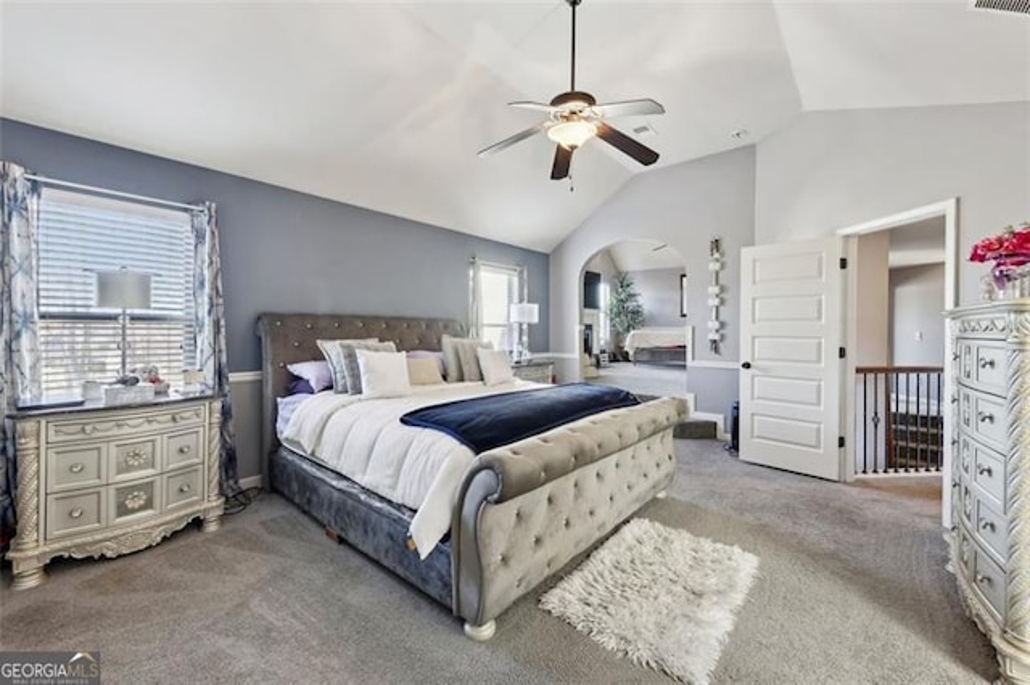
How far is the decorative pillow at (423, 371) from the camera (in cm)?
394.7
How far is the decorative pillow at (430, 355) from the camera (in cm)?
429.3
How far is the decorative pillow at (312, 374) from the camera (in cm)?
354.5
